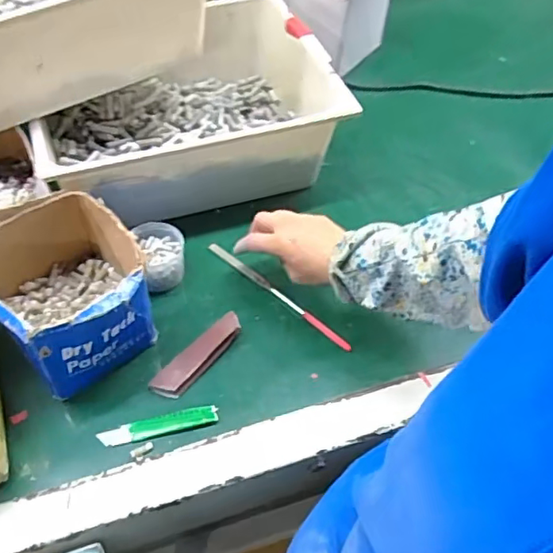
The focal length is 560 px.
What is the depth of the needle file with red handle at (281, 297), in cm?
63.1
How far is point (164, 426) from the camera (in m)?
0.547
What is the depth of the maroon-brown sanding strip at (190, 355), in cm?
57.9
